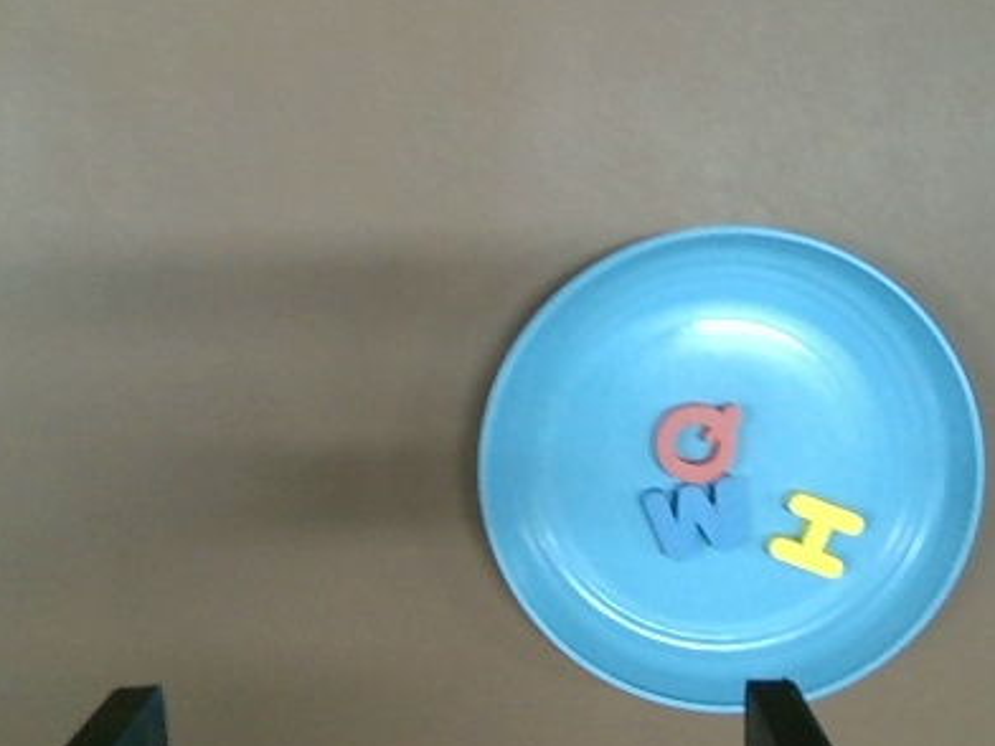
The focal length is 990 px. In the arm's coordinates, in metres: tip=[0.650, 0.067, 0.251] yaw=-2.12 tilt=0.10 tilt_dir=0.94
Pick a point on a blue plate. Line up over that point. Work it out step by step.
Blue plate: at (734, 450)
Spot straight below the gripper: (548, 420)
Gap right in the image ≈ 0.076 m
Gap up in the image ≈ -0.013 m
Image right, in the arm's axes = (cos(yaw), sin(yaw)) = (cos(-2.12), sin(-2.12)) = (-0.522, -0.853)
Image up, in the arm's axes = (-sin(yaw), cos(yaw)) = (0.853, -0.522)
Move = gap right × image right + gap up × image up = 0.076 × (-0.522, -0.853) + (-0.013) × (0.853, -0.522) = (-0.051, -0.058) m
Target = tip + move = (0.650, 0.067) + (-0.051, -0.058) = (0.599, 0.009) m
Length of the move = √((-0.051)² + (-0.058)²) = 0.077 m
Lined up before the move (within 0.02 m)? 0.077 ≥ 0.02, so no
